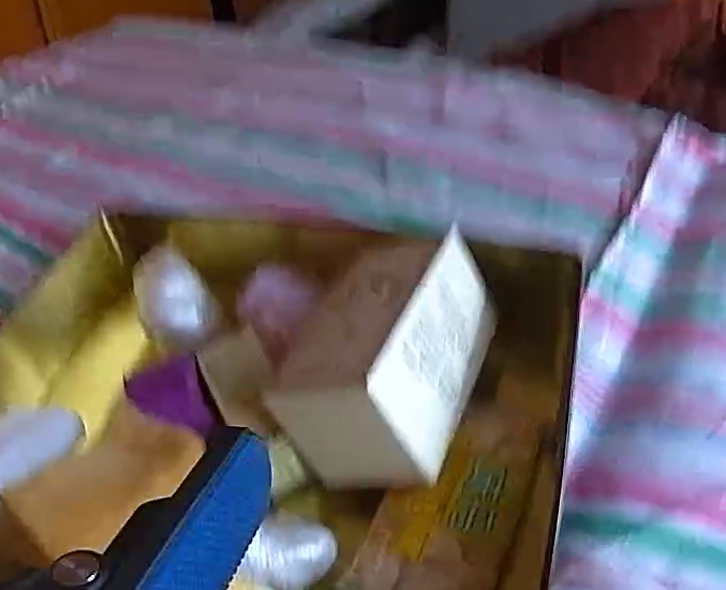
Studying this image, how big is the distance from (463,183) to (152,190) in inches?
9.16

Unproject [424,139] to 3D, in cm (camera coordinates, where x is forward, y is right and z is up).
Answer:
(45.9, 4.2, 11.0)

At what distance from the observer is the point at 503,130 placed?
0.46m

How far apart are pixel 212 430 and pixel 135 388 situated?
0.05m

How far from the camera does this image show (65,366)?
35.2cm

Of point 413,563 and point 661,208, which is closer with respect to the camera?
point 413,563

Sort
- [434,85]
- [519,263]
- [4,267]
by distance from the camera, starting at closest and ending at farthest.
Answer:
1. [519,263]
2. [4,267]
3. [434,85]

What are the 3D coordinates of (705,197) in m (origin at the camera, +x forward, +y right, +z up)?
(0.376, 0.216, 0.061)

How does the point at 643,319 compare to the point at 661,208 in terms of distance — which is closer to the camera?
the point at 643,319

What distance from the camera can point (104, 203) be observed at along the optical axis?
0.48 m

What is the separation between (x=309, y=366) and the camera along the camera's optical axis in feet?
0.79

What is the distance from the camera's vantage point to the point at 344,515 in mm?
262

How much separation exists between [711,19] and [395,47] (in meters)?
0.66

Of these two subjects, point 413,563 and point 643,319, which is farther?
point 643,319

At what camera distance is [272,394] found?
0.24 metres

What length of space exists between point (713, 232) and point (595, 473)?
18.0 cm

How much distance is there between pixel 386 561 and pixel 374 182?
0.27 metres

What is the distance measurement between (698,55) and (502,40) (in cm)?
51.7

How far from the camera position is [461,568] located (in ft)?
0.70

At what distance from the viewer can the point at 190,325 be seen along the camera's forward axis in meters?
0.33

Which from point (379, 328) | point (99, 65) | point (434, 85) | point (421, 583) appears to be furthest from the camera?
point (99, 65)

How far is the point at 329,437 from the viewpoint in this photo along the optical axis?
0.24m

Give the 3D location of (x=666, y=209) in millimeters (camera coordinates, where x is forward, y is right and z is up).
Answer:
(372, 185, 52)
